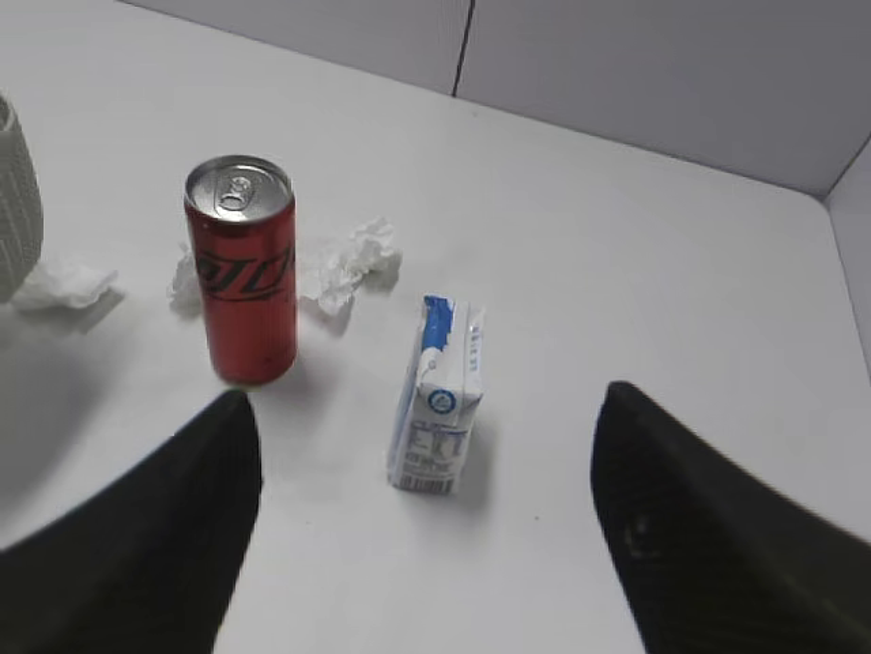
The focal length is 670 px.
Lateral offset, tool tip to the can @ column 240, row 203? I need it in centimeters. Format: JSON Count right as positive.
Answer: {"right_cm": -9.1}
Please estimate how far the can @ column 240, row 203 lies ahead of the gripper tips along its pointing axis. I need it in centimeters. Format: JSON
Answer: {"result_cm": 22.7}
